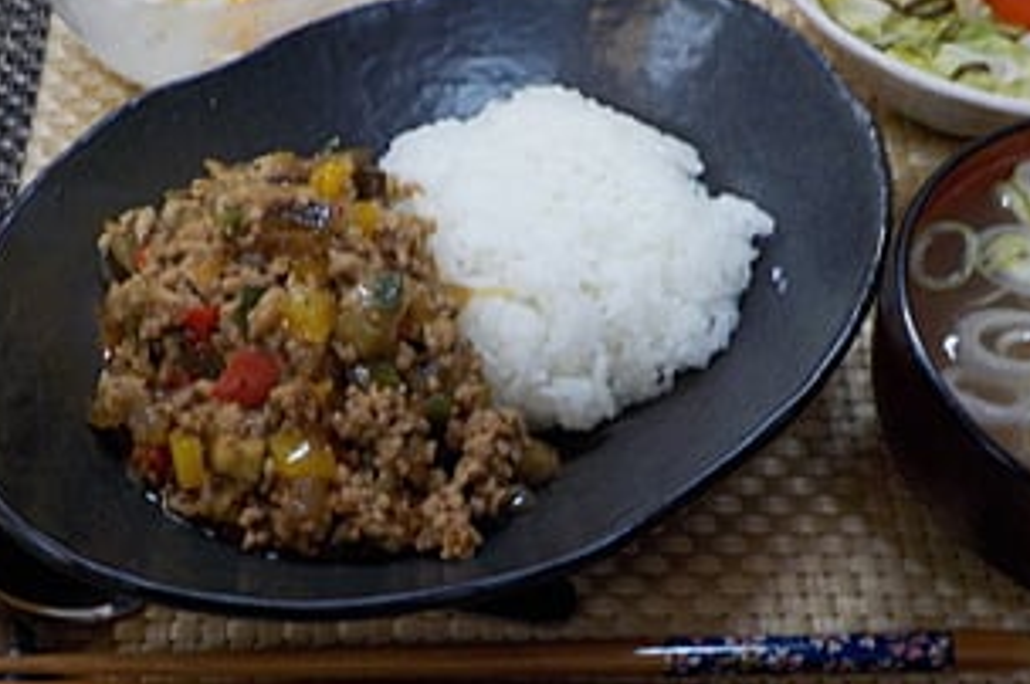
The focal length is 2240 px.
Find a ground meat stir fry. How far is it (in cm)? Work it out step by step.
Pixel: (303, 367)
Opposite edges: (130, 211), (482, 526)
Size in pixels = √((482 − 130)² + (526 − 211)²) = 472 px
Actual size ≈ 10.2 cm
Depth = focal length × actual size / size in pixels = 2240 × 10.2 / 472 = 48.4 cm
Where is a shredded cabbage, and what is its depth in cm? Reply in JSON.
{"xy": [946, 8], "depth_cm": 58.7}
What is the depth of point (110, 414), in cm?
48.2
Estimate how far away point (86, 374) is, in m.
0.494
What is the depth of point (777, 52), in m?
0.533
